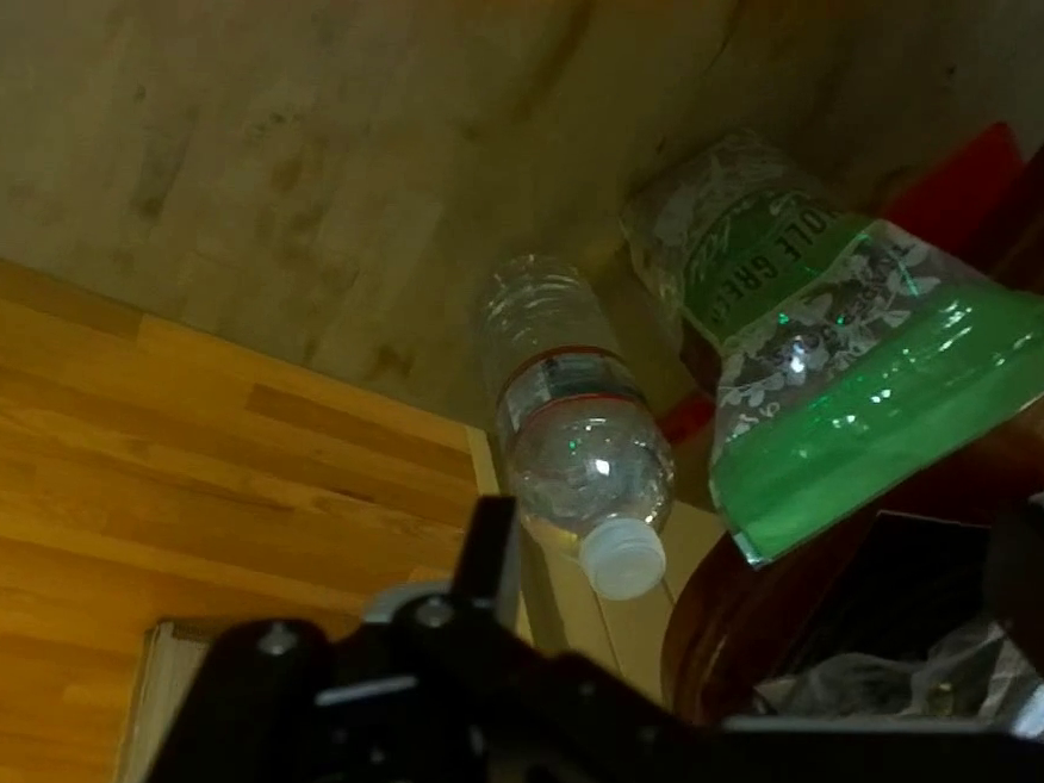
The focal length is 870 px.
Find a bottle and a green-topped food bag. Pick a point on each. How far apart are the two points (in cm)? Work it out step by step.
Bottle: at (580, 439), depth ≈ 31.4 cm
Green-topped food bag: at (882, 349), depth ≈ 28.5 cm
Offset across the image ≈ 10.3 cm
Depth offset = 31.4 − 28.5 = 2.9 cm
Distance = √(offset across the image² + depth offset²) = √(10.3² + 2.9²) = 10.7 cm
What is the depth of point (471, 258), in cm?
42.8
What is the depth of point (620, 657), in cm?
77.7
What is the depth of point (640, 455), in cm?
31.5
